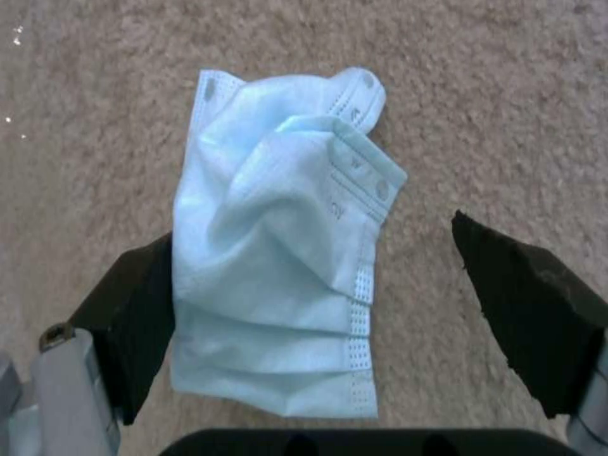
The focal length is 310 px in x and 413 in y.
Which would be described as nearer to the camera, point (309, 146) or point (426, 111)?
point (309, 146)

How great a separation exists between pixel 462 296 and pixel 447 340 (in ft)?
0.048

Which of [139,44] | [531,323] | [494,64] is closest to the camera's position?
[531,323]

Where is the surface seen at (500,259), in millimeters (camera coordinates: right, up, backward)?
(61, -7, -96)

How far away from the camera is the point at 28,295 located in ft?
0.517

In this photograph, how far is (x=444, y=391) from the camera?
126 millimetres

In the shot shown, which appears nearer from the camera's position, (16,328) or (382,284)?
(382,284)

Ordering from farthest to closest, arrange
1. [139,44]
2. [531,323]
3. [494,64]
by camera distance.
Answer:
[139,44], [494,64], [531,323]

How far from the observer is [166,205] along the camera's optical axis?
5.72 inches

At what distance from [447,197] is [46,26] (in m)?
0.200

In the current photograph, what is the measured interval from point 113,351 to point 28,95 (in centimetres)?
14.4

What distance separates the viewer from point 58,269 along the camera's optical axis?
0.155m

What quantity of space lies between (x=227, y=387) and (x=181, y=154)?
0.082 meters

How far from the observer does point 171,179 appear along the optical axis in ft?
0.475

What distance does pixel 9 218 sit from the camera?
0.520 ft

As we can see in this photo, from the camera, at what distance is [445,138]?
0.408 feet

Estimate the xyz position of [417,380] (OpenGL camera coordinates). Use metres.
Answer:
(0.046, -0.047, -0.128)

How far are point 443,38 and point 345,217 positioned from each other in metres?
0.068

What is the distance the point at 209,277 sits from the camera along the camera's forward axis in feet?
0.325

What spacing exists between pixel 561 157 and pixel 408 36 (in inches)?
2.68

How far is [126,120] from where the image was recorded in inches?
5.81

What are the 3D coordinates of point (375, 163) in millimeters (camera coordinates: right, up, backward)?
(27, 19, -119)
